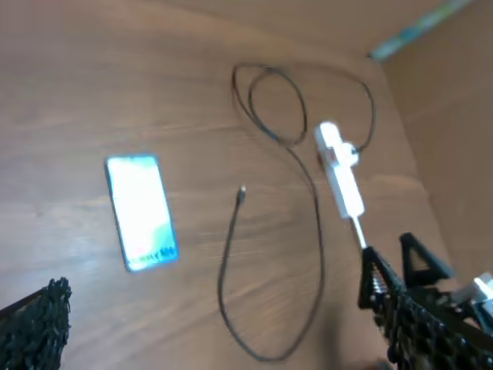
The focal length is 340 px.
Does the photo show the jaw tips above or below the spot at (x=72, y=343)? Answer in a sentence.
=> In the photo, the jaw tips are above the spot at (x=72, y=343).
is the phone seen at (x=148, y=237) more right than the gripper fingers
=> No
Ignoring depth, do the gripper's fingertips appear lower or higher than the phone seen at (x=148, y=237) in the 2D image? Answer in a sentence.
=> The gripper's fingertips are lower in the 2D image.
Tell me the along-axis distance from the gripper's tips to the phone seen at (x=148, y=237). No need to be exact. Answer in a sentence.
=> The forward offset of the phone seen at (x=148, y=237) from the gripper's fingertips along the gripper's pointing direction is 32 cm.
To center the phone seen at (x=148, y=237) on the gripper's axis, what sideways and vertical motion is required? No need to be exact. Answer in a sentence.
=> To center the phone seen at (x=148, y=237) on the tool axis, the gripper moves 11 cm left and 20 cm down.
